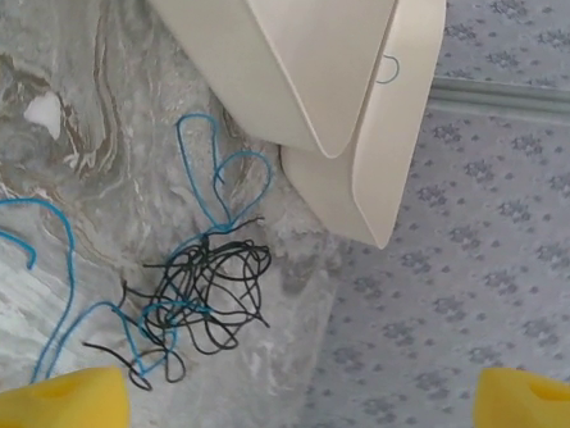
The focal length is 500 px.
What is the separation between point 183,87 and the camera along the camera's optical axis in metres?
0.318

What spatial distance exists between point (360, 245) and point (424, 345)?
0.614 feet

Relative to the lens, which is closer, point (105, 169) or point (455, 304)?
point (105, 169)

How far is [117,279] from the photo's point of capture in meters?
0.297

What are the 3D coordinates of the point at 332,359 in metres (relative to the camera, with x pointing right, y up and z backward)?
(0.074, -0.228, -0.792)

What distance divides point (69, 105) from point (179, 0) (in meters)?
0.073

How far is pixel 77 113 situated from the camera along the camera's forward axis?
0.802 ft

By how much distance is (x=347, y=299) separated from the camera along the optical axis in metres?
0.817

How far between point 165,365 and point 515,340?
0.559 meters

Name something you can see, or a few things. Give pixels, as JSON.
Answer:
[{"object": "black cables", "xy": [203, 294]}]

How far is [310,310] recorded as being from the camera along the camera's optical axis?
2.152 ft

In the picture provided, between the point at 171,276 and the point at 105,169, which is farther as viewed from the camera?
the point at 171,276

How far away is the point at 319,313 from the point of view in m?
0.697

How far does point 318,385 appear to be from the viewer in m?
0.785

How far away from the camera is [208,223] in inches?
14.90

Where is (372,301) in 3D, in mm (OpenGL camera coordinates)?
(139, -140, -804)

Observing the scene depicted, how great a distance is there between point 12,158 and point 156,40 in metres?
0.110

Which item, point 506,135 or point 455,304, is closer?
point 455,304
